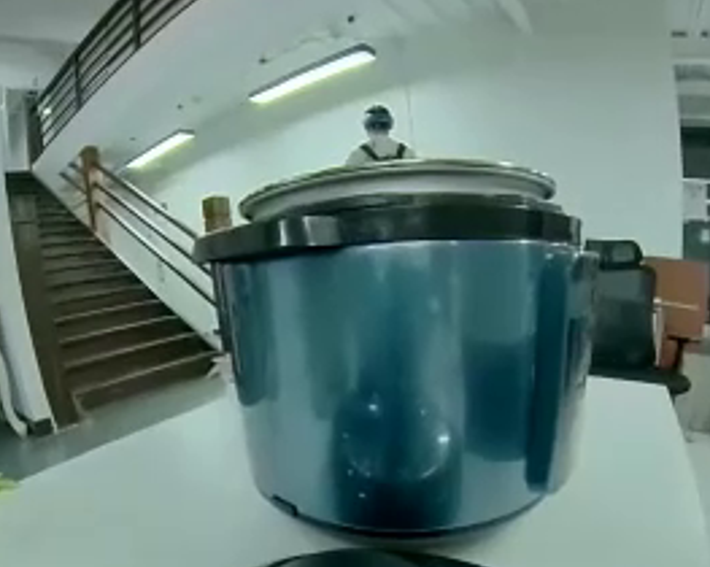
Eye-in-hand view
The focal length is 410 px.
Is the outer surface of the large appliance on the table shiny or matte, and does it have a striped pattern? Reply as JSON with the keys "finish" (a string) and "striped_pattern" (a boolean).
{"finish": "shiny", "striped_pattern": false}
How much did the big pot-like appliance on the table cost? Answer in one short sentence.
The photo doesn't show its price, so I can't tell.
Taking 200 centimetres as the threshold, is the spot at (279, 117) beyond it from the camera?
yep
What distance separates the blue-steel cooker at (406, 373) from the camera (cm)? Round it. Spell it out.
nineteen centimetres
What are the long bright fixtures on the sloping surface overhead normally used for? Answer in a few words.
Lighting the room
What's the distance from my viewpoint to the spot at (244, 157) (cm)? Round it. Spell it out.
four hundred fifty-seven centimetres
